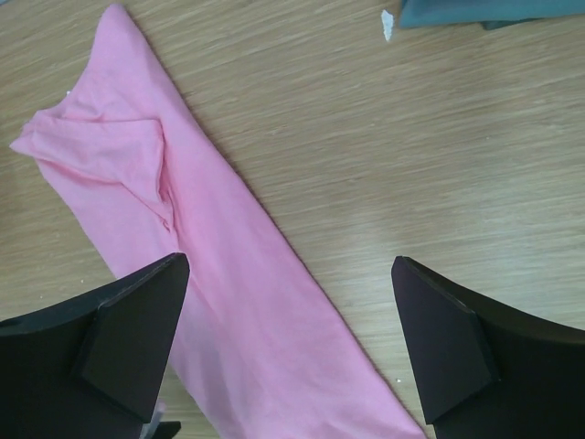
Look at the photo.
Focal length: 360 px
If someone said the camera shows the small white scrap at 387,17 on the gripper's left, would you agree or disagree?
Disagree
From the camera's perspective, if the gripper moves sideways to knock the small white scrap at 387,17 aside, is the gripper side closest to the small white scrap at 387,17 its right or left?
Right
